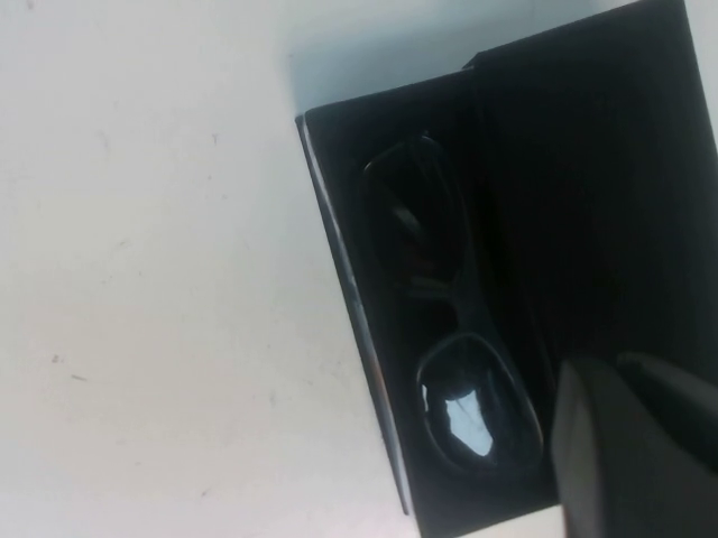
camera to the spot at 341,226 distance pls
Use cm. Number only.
25.0
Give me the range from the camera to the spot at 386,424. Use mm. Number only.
268
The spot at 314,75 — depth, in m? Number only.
0.282
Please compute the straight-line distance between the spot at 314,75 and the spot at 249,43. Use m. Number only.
0.029
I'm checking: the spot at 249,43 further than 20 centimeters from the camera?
yes
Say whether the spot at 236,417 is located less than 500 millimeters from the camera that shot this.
yes
